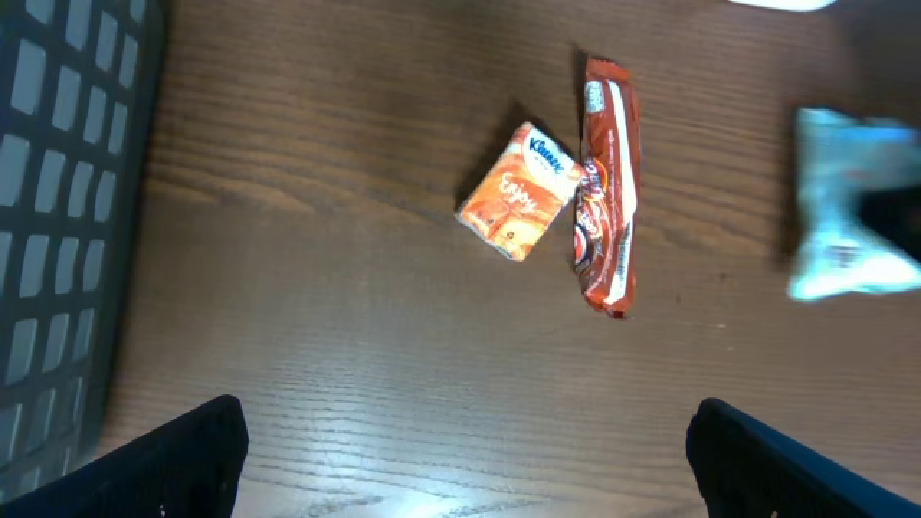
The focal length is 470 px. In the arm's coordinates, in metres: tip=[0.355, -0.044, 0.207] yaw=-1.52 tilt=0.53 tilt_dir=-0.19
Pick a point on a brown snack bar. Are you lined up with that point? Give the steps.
Brown snack bar: pixel (609, 189)
Going straight down, the gripper lands at: (418, 329)
Offset right in the picture ≈ 0.122 m
Offset up in the picture ≈ 0.093 m
Picture right, in the arm's axes = (cos(yaw), sin(yaw)) = (cos(-1.52), sin(-1.52)) = (0.051, -0.999)
Picture up, in the arm's axes = (-sin(yaw), cos(yaw)) = (0.999, 0.051)
Move = offset right × picture right + offset up × picture up = 0.122 × (0.051, -0.999) + 0.093 × (0.999, 0.051) = (0.099, -0.117) m
Target = tip + move = (0.355, -0.044) + (0.099, -0.117) = (0.454, -0.161) m
Length of the move = √(0.099² + (-0.117)²) = 0.153 m
Lined up (within 0.02 m)? 0.153 ≥ 0.02, so no
